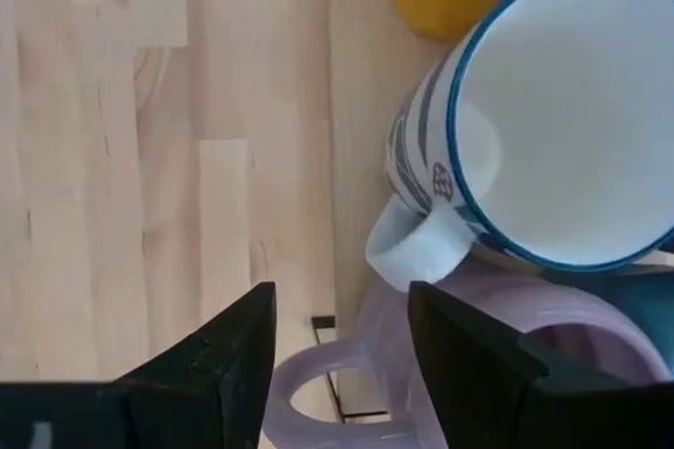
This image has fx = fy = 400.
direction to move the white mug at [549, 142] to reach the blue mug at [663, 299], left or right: right
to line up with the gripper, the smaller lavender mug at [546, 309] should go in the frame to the left.
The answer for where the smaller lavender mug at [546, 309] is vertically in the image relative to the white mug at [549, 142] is down.
